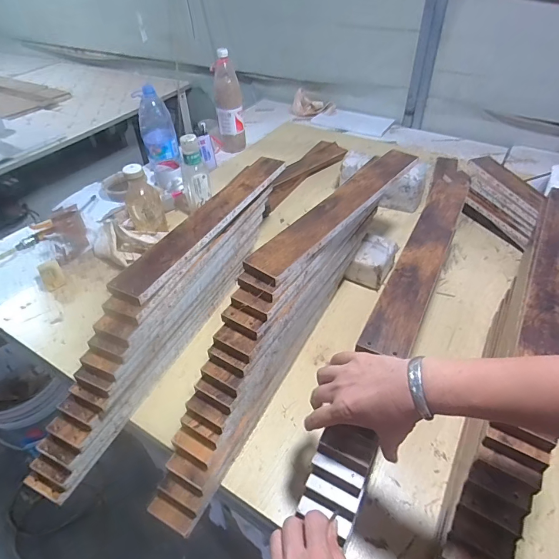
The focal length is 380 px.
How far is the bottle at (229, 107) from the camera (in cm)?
127.0
